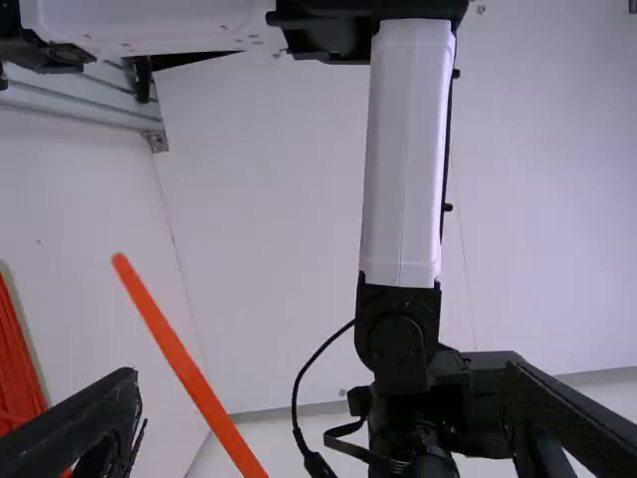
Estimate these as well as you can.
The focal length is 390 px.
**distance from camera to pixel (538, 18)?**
I'd say 0.724 m.

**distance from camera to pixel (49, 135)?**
I'd say 0.539 m.

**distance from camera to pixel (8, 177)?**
I'd say 0.465 m.

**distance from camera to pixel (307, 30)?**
I'd say 0.275 m.

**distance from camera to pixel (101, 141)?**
I'd say 0.651 m.

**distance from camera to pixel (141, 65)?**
I'd say 0.716 m.

